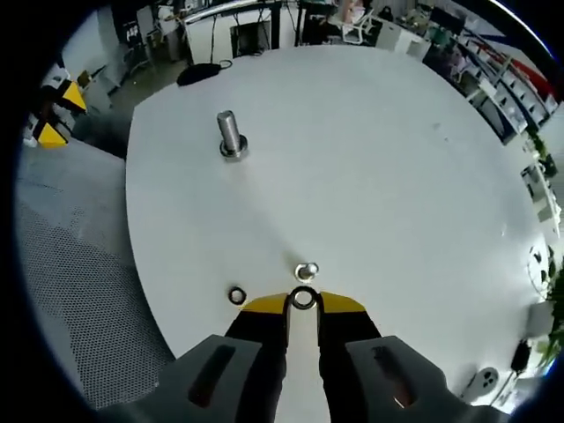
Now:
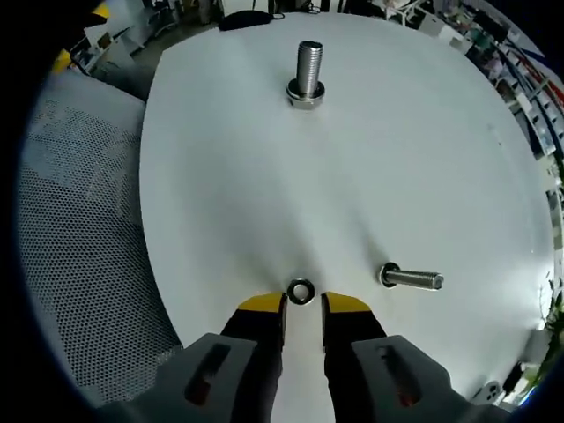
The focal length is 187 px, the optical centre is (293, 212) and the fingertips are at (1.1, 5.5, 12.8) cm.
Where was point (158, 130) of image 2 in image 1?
[140, 180]
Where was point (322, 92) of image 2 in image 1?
[245, 144]
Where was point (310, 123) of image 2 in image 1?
[241, 171]
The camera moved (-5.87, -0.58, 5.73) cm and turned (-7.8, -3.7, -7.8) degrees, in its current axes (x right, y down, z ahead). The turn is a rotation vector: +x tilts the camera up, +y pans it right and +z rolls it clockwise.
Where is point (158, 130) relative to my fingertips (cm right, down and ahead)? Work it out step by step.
Match in image 1: (140, 180)
Lens distortion: too large to triangulate
Estimated depth ~ 15.4 cm
Right of the camera ~ -15.3 cm
Down from the camera ~ -9.2 cm
From the fingertips = (right, down, depth) - fingertips = (-15.3, -9.2, 15.4) - (1.1, 5.5, 12.8) = (-16.4, -14.7, 2.6) cm
Between the fingers? no
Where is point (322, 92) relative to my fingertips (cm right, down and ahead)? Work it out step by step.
Match in image 1: (245, 144)
Lens distortion: too large to triangulate
Estimated depth ~ 14.8 cm
Right of the camera ~ 2.6 cm
Down from the camera ~ -11.2 cm
From the fingertips = (right, down, depth) - fingertips = (2.6, -11.2, 14.8) - (1.1, 5.5, 12.8) = (1.5, -16.7, 2.0) cm
Between the fingers? no
